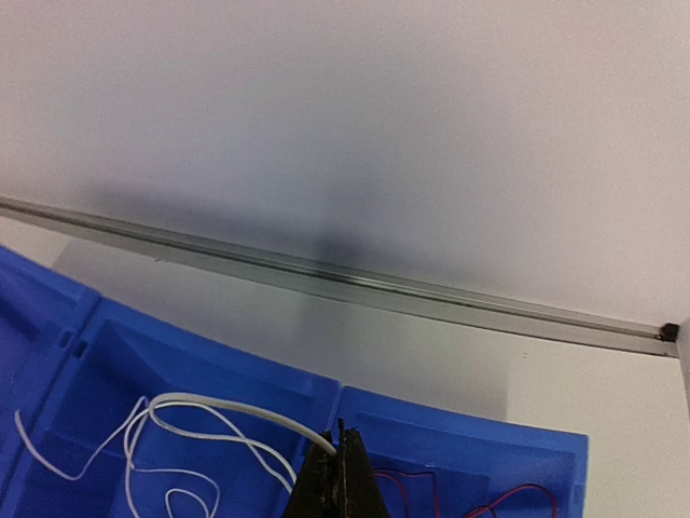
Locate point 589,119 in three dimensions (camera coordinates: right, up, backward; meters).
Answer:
(0.171, 0.096, -0.200)

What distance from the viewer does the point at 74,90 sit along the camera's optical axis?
0.250 m

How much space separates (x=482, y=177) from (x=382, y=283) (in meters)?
0.152

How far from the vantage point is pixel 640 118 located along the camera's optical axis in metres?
0.185

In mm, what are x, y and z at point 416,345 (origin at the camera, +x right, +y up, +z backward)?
(70, -76, -319)

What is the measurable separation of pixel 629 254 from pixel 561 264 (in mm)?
74

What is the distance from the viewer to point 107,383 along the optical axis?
199 mm

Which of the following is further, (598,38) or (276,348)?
(276,348)

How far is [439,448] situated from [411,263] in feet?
0.632

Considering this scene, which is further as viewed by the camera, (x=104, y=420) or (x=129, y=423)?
(x=129, y=423)

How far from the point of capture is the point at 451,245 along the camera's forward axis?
1.076 feet

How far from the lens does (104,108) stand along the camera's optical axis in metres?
0.265

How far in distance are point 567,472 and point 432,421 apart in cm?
9.2

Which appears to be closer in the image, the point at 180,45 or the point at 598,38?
the point at 598,38

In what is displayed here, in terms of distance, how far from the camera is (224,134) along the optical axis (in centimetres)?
27.4

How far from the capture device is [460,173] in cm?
26.4

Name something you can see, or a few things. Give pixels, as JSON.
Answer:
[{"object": "white wire", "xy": [239, 406]}]

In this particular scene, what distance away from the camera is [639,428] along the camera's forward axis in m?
0.270
